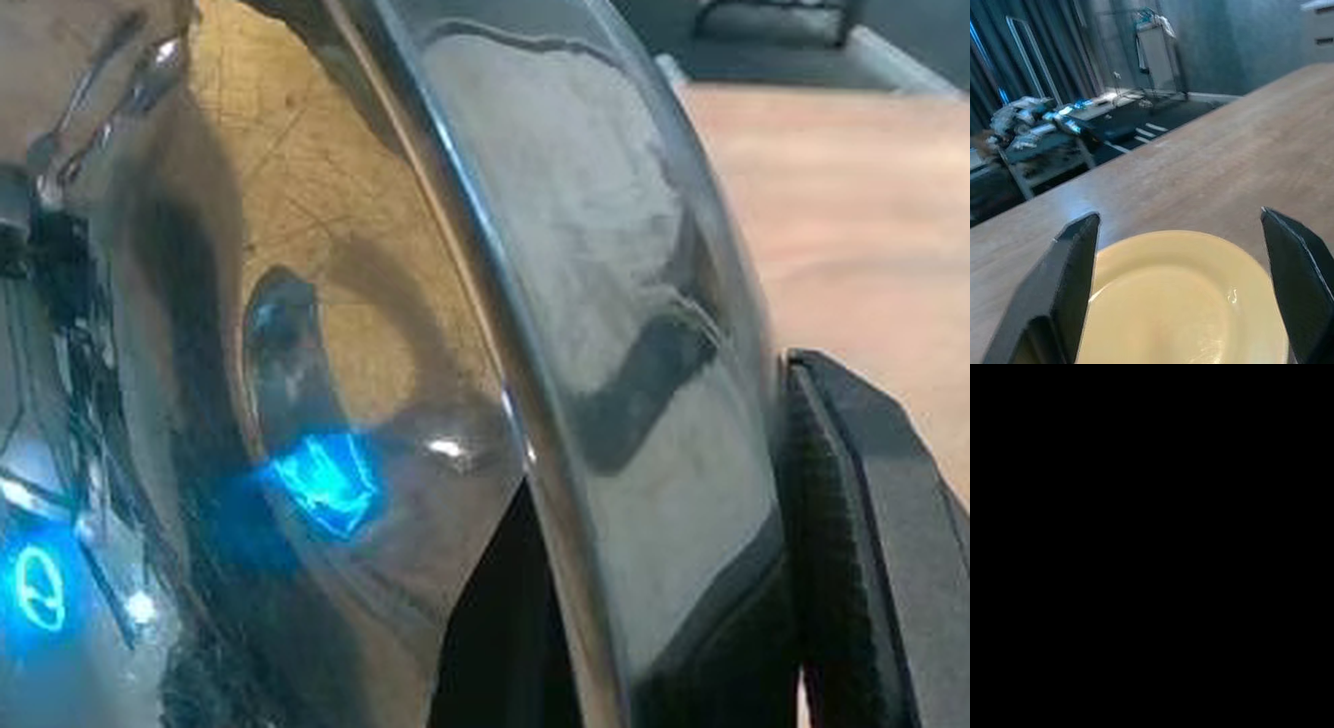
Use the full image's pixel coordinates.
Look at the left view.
Distance of the bowl @ (x=214, y=316) from the lens? In millimeters, please.
=> It's roughly 153 mm from the lens.
Work out how far the spot at pixel (x=96, y=685) is from the camera's viewpoint. In millimeters, please.
=> Roughly 173 mm.
Work out how far the spot at pixel (x=915, y=657) is from the camera's viewpoint. In millimeters, please.
=> Looks like 66 mm.
Find the distance between the spot at pixel (x=841, y=273) and the bowl @ (x=214, y=316). In millimeters, please.
=> 321 mm
The spot at pixel (x=155, y=298) nearer to the lens than the spot at pixel (x=642, y=155)?
=> Nope.
